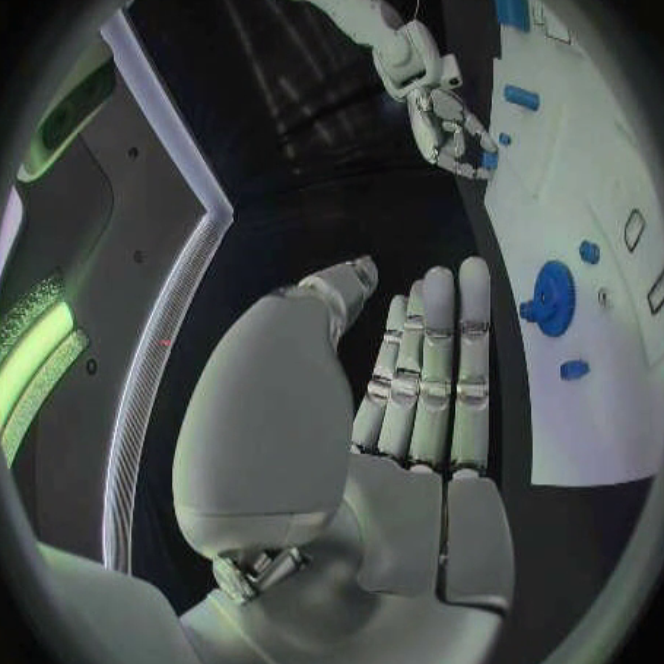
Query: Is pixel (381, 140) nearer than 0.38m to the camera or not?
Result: nope
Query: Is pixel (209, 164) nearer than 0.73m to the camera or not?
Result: nope
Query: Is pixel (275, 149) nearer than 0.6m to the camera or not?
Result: nope
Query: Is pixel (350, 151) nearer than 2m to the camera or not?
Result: yep
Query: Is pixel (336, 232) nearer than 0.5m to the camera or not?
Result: nope
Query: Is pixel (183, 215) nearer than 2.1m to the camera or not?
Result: yep
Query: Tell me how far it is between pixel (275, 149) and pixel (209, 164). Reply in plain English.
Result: Pixel (209, 164) lies at a distance from pixel (275, 149) of about 0.548m.
